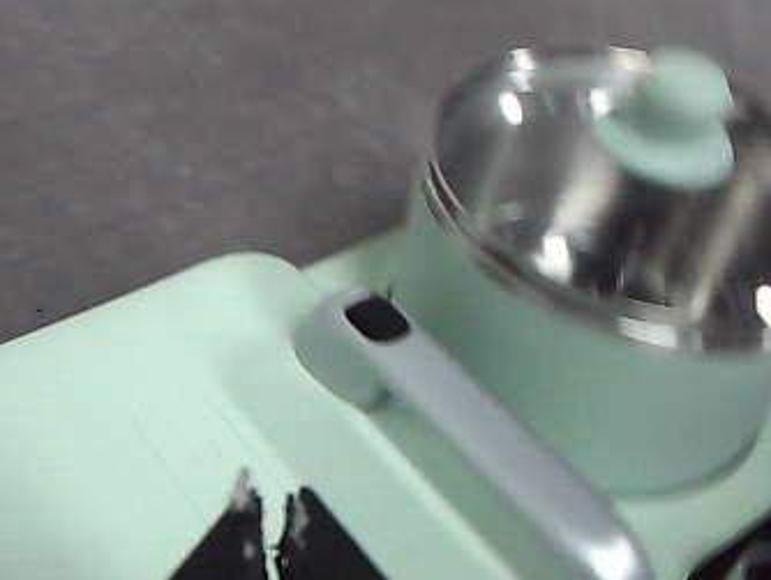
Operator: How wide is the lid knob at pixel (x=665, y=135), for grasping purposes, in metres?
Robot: Probably around 0.046 metres.
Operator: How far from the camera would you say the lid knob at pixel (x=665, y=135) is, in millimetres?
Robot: Depth: 361 millimetres.
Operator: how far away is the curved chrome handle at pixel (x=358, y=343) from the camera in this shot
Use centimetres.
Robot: 33.4 centimetres, roughly.
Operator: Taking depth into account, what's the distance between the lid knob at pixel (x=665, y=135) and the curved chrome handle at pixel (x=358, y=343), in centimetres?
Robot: About 13.1 centimetres apart.
